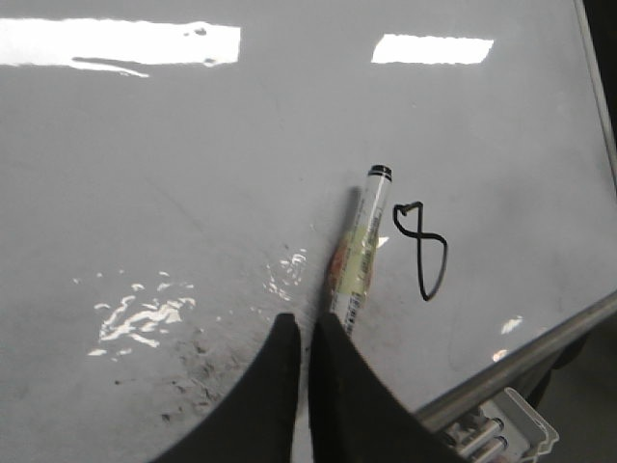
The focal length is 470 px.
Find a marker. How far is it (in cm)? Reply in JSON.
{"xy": [352, 262], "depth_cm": 26.7}
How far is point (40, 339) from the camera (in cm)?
19.2
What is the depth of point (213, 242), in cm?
24.2
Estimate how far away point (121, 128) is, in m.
0.220
